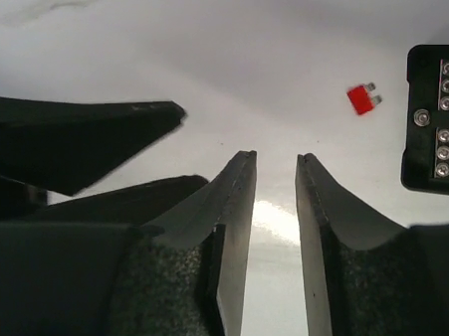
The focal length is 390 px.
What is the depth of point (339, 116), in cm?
27.6
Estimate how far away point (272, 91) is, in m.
0.295
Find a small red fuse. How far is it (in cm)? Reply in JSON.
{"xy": [362, 101], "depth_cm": 26.9}
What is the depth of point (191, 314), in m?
0.060
